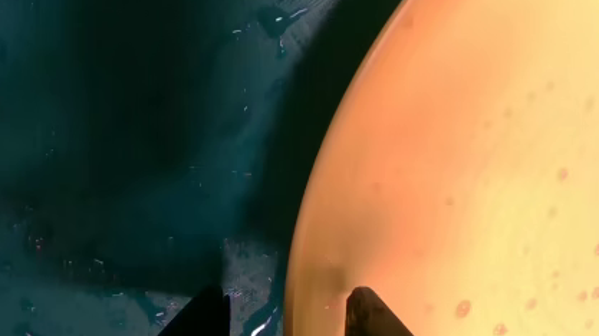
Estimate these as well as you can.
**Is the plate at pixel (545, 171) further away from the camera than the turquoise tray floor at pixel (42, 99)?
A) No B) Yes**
B

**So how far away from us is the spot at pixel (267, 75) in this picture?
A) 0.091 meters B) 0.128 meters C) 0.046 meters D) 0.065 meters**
A

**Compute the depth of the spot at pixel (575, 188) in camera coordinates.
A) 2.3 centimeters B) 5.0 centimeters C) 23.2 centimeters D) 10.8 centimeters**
D

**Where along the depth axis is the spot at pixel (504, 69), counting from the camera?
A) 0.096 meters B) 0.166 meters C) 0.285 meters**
A

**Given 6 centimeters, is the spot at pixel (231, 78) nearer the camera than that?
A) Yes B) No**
B

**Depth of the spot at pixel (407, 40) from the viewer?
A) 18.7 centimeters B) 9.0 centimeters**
B

